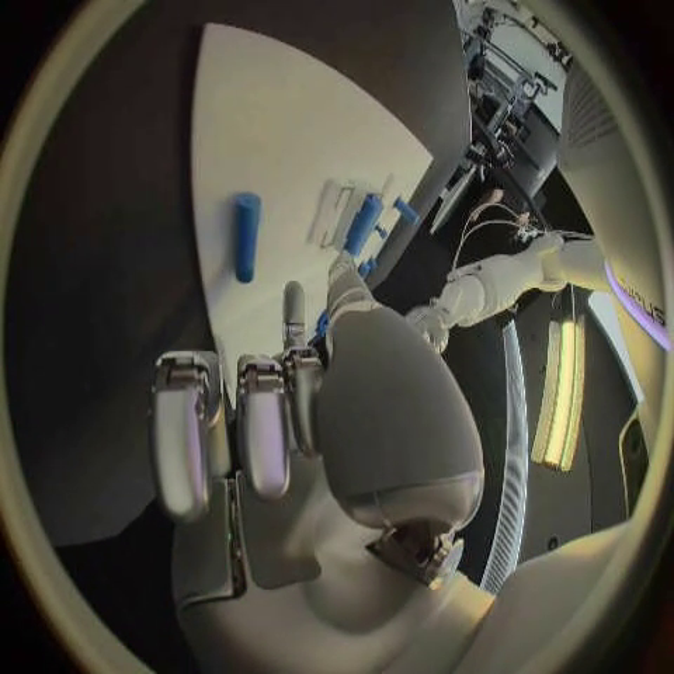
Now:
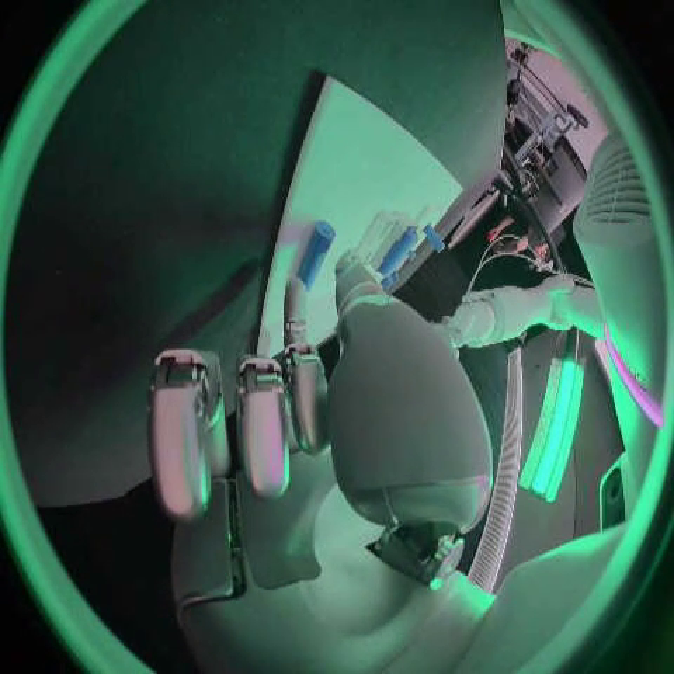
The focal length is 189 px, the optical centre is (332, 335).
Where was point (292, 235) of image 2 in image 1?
[213, 215]
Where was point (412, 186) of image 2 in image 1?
[365, 146]
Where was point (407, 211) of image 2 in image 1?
[366, 178]
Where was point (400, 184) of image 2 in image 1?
[349, 143]
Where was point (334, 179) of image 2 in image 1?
[253, 139]
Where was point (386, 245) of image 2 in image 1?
[346, 219]
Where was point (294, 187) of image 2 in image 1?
[200, 157]
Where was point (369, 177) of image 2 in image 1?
[303, 134]
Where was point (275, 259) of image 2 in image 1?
[201, 248]
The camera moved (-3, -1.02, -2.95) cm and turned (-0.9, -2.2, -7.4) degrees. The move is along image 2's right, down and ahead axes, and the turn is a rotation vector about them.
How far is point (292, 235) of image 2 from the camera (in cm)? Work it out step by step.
In image 1: (213, 215)
Lens distortion: too large to triangulate
Estimated depth ~ 12.0 cm
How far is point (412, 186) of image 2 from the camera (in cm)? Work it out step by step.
In image 1: (365, 146)
Lens distortion: too large to triangulate
Estimated depth ~ 16.6 cm
